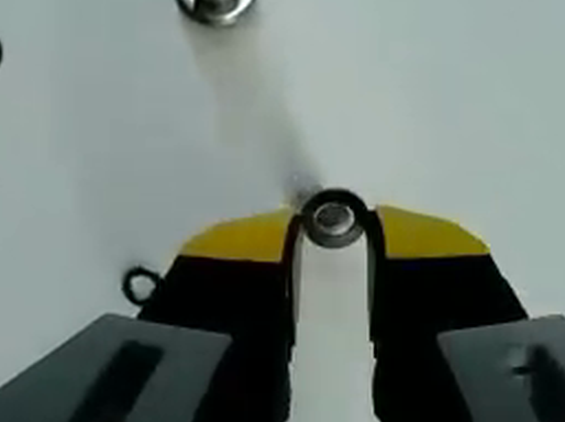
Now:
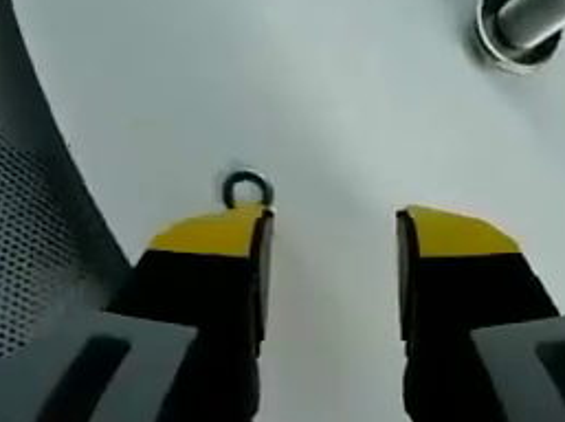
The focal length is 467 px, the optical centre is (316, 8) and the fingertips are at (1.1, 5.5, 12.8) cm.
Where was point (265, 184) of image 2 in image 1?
[1, 52]
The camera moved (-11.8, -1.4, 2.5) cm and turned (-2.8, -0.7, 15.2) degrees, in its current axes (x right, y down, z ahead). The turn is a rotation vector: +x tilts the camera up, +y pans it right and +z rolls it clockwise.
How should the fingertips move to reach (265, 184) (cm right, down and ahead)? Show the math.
In image 1: (1, 52)
Lens distortion: too large to triangulate
Depth ≈ 16.4 cm
Right of the camera ≈ -1.9 cm
Down from the camera ≈ 6.5 cm
Offset = (right, down, depth) − fingertips = (-1.9, 6.5, 16.4) − (1.1, 5.5, 12.8) = (-3.0, 1.0, 3.6) cm
Is that point where the fingertips would close? no
